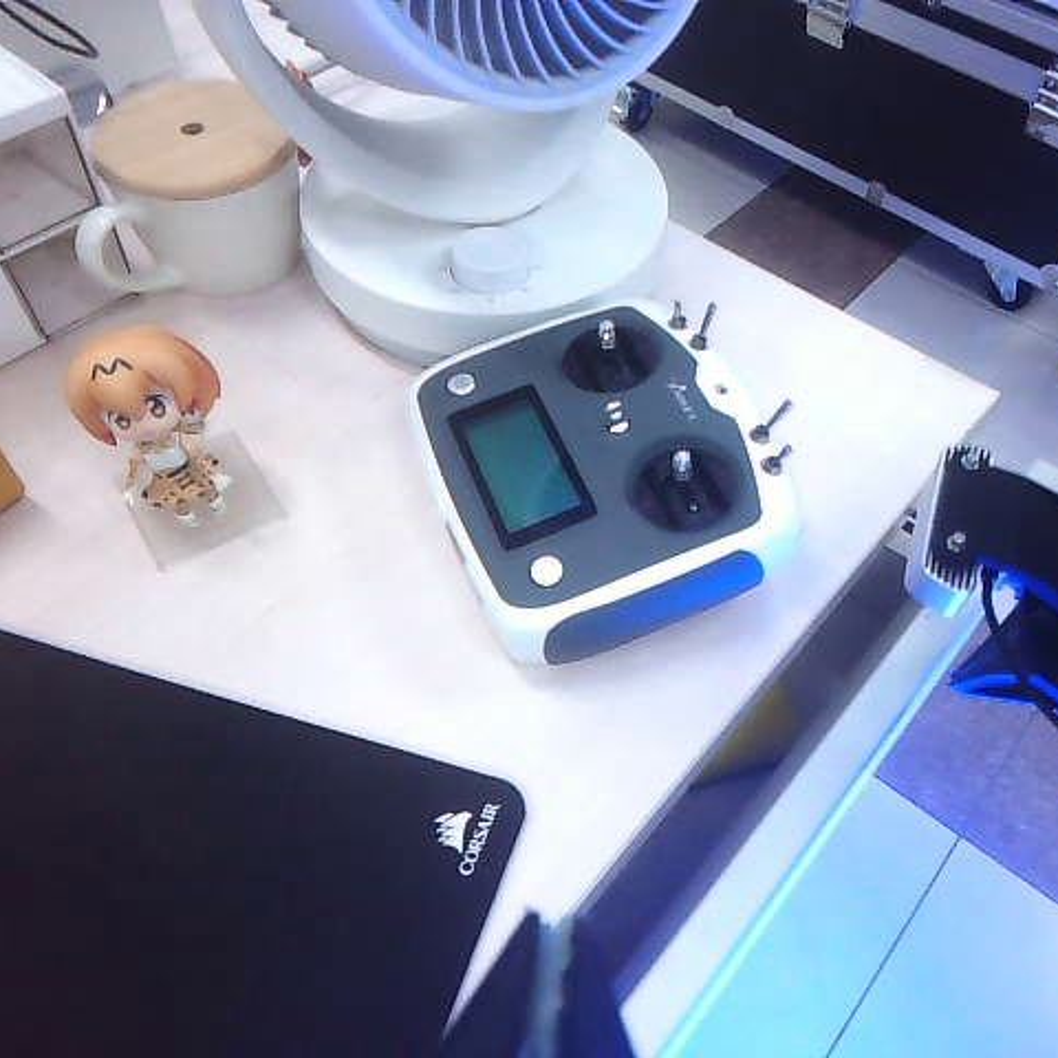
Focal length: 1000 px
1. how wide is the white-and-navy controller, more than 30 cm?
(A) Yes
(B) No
B
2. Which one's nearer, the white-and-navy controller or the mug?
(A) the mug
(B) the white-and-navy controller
B
